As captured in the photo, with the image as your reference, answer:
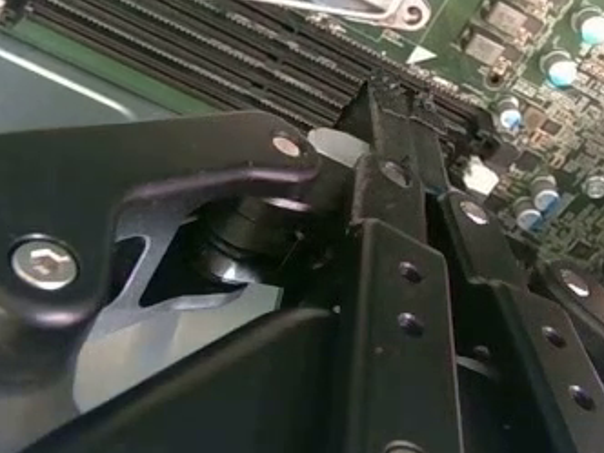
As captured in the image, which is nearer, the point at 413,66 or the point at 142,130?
the point at 142,130

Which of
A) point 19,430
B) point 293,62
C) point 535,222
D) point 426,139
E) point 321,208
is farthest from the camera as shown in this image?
point 535,222

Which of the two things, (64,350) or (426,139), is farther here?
(426,139)

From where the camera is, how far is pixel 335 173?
12.1 cm

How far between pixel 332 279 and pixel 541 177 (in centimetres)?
15.1

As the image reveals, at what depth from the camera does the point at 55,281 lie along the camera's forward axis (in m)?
0.071

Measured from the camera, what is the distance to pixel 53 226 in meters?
0.076

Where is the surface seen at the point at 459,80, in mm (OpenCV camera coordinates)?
(47, -43, 210)

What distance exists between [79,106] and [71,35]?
0.068ft

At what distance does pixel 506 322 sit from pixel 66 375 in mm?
53

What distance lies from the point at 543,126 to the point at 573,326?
13.2 centimetres

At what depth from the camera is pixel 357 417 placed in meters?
0.067

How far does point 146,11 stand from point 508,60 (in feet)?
0.347

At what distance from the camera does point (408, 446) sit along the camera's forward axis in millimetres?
67

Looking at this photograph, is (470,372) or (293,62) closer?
(470,372)

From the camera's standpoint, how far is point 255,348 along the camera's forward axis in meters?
0.080

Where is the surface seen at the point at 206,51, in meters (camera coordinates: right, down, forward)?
(-0.028, -0.051, 0.209)

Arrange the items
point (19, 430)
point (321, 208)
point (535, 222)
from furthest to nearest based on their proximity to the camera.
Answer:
point (535, 222), point (321, 208), point (19, 430)

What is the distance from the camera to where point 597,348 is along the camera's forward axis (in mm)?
104

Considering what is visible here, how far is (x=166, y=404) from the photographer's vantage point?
69 millimetres

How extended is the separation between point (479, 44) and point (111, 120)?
0.358ft

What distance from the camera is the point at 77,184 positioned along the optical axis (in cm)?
8.3

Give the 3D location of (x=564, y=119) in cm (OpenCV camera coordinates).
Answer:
(8.1, -3.3, 21.5)
